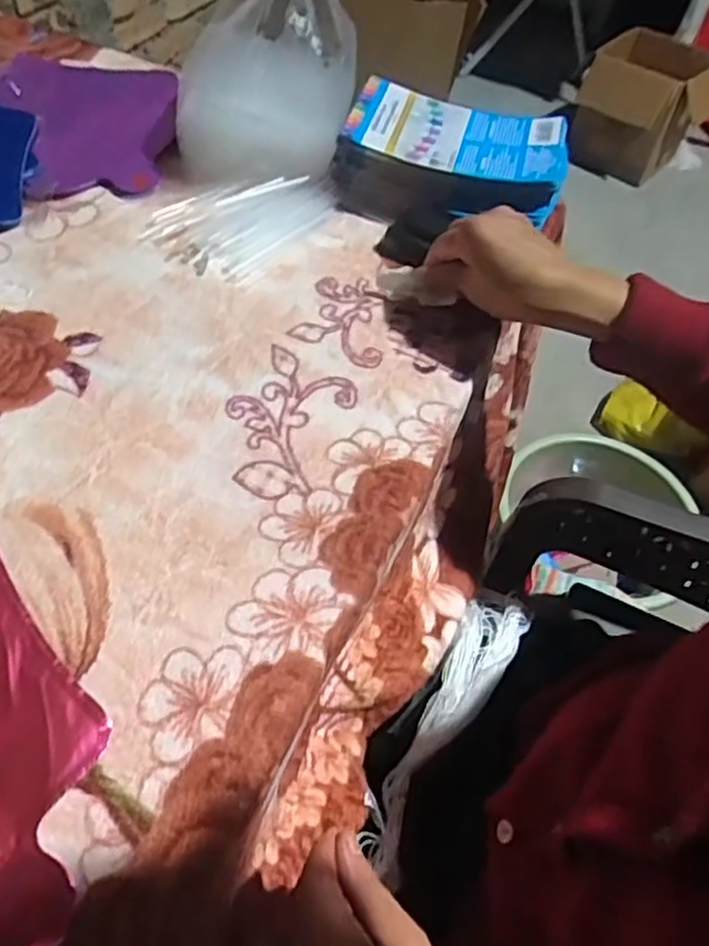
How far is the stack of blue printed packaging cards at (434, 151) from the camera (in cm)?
61.0
